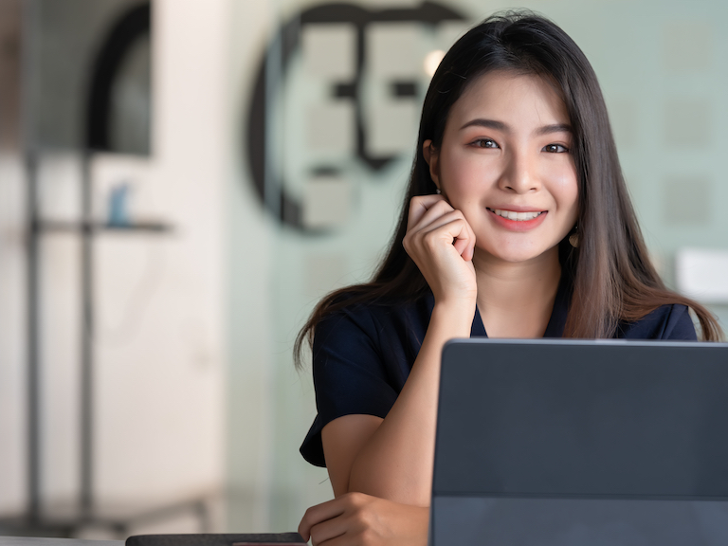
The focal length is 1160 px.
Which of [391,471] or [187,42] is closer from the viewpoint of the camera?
[391,471]

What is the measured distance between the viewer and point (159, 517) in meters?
3.95

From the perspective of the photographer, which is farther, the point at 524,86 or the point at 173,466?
the point at 173,466

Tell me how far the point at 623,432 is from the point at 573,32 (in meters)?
2.96

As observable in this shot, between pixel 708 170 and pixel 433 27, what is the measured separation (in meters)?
1.00

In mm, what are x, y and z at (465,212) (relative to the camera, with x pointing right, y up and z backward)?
(144, 85, -1633)

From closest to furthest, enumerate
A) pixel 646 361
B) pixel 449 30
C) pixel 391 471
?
pixel 646 361 < pixel 391 471 < pixel 449 30

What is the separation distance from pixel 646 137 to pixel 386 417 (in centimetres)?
244

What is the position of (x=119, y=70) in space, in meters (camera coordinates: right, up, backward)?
(-0.83, 0.69, -3.92)

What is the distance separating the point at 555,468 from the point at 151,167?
3.44 m

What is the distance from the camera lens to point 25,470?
374 centimetres

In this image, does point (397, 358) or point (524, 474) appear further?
point (397, 358)

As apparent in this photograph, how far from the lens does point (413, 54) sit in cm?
382

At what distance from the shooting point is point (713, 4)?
11.9 ft

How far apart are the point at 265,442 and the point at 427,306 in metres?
2.35

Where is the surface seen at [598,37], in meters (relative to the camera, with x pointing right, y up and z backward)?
(0.75, 0.75, -3.67)

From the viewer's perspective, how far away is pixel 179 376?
14.2ft

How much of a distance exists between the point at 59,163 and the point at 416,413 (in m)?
2.68

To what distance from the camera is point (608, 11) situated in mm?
3672

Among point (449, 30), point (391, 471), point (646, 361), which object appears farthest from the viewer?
point (449, 30)

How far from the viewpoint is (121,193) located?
155 inches

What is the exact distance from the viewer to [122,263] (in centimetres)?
415

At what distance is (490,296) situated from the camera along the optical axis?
1.71m
